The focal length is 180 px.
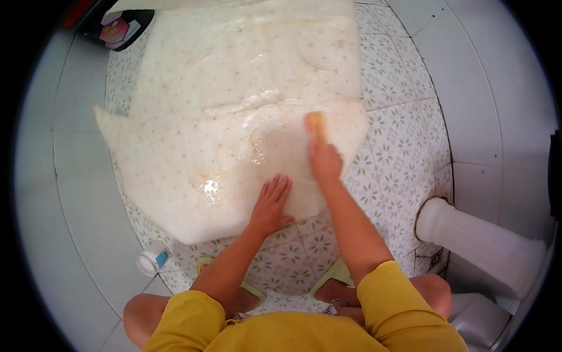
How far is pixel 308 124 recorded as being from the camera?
451mm

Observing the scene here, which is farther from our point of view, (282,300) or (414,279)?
(282,300)

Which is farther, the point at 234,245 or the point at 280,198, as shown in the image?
the point at 280,198

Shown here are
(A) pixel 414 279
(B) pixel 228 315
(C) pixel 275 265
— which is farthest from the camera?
(C) pixel 275 265

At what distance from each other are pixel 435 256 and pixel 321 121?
3.108ft

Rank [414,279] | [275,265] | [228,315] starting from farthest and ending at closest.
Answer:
[275,265] > [228,315] > [414,279]

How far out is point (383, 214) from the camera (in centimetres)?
55.8

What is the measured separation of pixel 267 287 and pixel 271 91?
621 mm

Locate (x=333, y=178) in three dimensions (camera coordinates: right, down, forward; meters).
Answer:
(0.092, 0.004, 0.373)

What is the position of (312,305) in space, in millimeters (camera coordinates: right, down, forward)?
(89, 514, 580)

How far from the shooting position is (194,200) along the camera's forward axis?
0.446 meters

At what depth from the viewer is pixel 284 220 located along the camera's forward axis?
17.80 inches

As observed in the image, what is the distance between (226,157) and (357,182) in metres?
0.391

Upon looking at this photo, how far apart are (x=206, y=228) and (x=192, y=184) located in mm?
133

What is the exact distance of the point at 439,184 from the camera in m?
0.588

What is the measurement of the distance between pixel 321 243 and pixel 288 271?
0.148 metres

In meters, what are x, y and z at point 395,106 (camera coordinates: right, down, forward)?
(0.375, -0.249, 0.525)

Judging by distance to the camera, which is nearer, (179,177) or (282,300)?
(179,177)

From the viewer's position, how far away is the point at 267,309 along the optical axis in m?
0.561

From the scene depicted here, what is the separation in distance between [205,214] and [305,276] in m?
0.387

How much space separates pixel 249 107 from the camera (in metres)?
0.434

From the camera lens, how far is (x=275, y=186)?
0.461m

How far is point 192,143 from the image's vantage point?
0.431m
